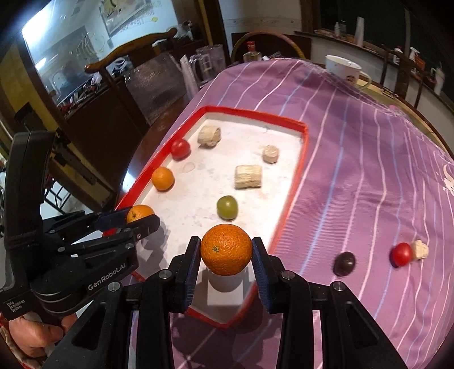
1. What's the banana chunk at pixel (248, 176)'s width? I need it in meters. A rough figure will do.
0.03 m
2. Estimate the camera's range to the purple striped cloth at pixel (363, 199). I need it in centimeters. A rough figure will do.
18 cm
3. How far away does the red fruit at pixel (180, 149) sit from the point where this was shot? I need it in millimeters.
263 mm
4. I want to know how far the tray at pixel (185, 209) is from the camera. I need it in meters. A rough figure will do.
0.23 m
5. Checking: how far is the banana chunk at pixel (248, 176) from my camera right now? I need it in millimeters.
212 mm
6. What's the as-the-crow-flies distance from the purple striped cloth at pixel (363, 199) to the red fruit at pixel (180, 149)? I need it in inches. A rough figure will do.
11 in
